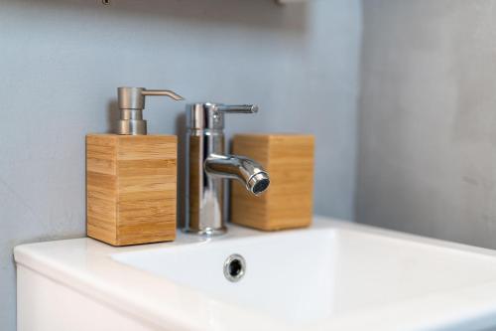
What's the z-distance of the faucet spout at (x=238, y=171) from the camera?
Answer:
1120 mm
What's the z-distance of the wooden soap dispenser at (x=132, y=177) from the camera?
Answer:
1091 mm
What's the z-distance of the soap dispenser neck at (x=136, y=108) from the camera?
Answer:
1126 mm
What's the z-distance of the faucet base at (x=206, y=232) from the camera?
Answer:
1183 mm
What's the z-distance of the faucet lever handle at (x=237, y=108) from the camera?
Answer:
1148 mm
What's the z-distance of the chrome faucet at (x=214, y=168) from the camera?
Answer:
1167 mm
